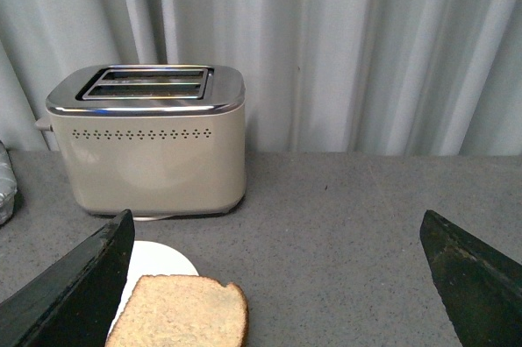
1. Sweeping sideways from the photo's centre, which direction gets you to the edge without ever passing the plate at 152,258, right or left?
right
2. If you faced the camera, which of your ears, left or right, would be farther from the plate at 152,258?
left
